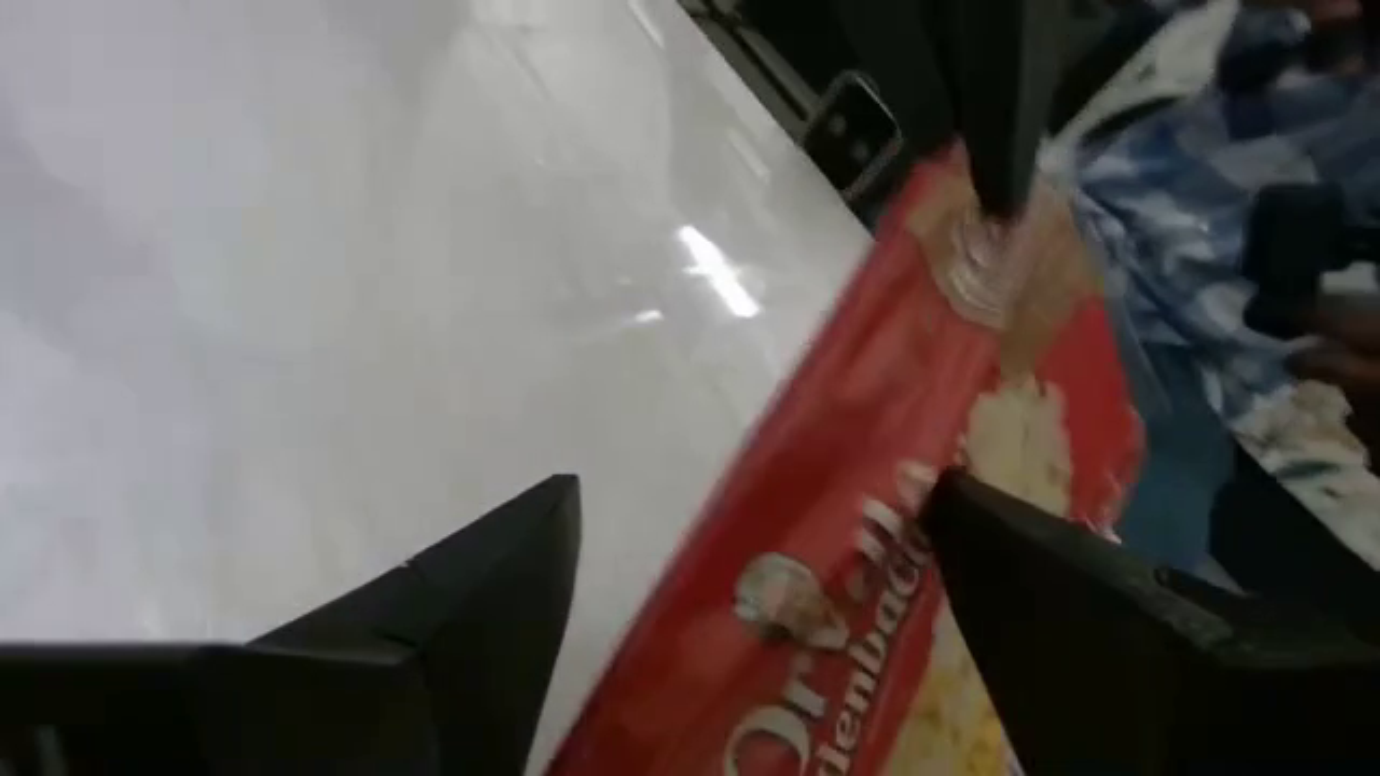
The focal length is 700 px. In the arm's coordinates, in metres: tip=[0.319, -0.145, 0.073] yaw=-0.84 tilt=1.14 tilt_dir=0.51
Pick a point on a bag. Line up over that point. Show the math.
Bag: at (906, 537)
Spot straight below the gripper: (760, 517)
Gap right in the picture ≈ 0.015 m
Gap up in the picture ≈ -0.007 m
Picture right, in the arm's axes = (cos(yaw), sin(yaw)) = (cos(-0.84), sin(-0.84)) = (0.667, -0.745)
Picture up, in the arm's axes = (-sin(yaw), cos(yaw)) = (0.745, 0.667)
Move = gap right × picture right + gap up × picture up = 0.015 × (0.667, -0.745) + (-0.007) × (0.745, 0.667) = (0.005, -0.016) m
New position = tip + move = (0.319, -0.145) + (0.005, -0.016) = (0.324, -0.161) m
Distance to move = √(0.005² + (-0.016)²) = 0.017 m
Lined up to begin with (within 0.02 m)? 0.017 < 0.02, so yes
